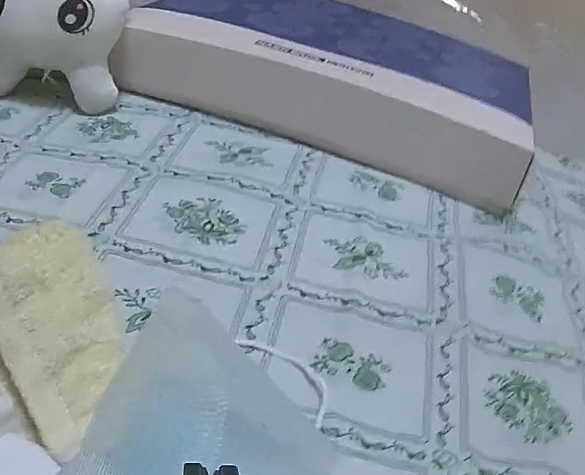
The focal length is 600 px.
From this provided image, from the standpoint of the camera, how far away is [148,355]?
0.172 m

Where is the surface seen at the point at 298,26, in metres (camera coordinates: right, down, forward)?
(0.010, -0.196, 0.536)

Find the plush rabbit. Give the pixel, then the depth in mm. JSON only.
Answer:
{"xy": [56, 20], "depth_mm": 415}

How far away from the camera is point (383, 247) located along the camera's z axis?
0.376 metres

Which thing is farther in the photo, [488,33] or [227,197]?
[488,33]

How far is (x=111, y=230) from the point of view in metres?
0.341

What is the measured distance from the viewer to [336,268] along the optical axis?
0.350 metres

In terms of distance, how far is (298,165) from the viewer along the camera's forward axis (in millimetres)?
436

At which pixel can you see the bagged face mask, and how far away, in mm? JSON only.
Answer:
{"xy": [194, 415], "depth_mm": 156}

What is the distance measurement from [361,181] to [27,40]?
27.6 cm

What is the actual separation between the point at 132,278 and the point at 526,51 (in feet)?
2.693

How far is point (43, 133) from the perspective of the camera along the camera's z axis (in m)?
0.424

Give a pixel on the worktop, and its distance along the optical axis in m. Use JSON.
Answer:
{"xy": [371, 278], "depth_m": 0.348}

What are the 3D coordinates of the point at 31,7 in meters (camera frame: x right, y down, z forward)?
(-0.192, -0.184, 0.411)

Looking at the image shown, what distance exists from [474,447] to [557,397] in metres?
0.070

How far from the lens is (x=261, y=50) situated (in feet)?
1.509

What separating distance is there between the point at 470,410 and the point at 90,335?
0.601 ft

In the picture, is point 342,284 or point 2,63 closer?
point 342,284

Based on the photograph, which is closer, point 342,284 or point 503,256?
point 342,284

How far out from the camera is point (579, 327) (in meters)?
0.351
